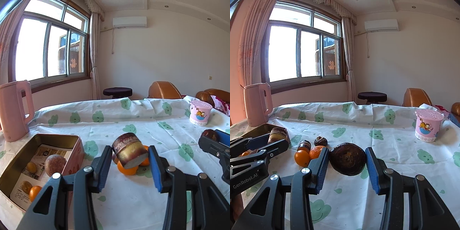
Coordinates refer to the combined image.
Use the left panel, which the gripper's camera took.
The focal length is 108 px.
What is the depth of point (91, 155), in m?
0.230
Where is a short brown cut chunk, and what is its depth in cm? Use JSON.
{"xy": [130, 151], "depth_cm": 10.5}
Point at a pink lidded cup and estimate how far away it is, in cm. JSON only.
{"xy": [200, 113], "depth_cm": 35.6}
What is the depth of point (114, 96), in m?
2.098
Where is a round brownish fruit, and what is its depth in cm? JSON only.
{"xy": [55, 164], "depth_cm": 14.3}
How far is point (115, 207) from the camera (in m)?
0.126
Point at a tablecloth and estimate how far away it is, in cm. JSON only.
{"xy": [150, 191], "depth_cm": 15.4}
